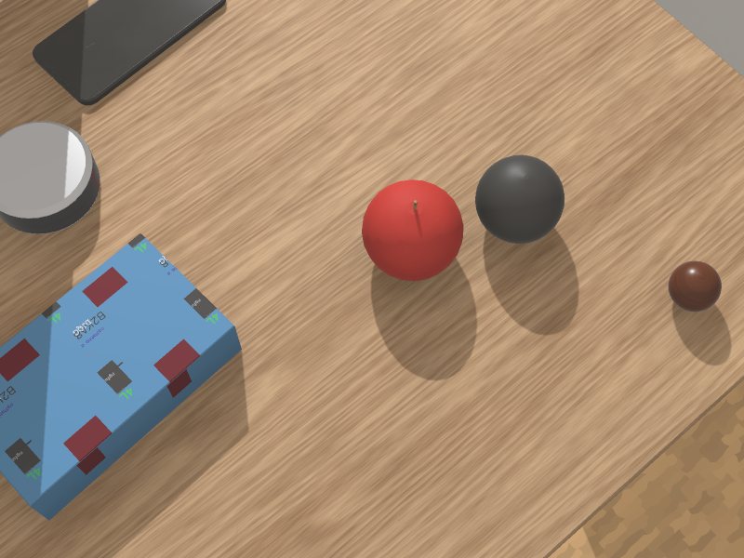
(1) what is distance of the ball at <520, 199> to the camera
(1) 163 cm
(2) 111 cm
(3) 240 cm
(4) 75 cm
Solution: 4
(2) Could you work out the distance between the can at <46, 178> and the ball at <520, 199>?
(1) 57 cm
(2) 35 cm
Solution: 2
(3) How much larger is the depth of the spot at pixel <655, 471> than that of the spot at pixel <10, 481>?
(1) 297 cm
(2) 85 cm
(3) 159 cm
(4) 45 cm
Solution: 2
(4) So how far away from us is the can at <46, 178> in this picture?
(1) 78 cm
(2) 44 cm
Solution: 1
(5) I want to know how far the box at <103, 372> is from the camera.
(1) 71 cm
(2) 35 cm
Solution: 1
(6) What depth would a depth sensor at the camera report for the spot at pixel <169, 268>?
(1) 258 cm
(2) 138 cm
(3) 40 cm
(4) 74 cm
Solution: 4
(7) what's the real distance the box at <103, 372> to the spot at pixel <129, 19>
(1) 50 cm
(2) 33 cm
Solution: 2
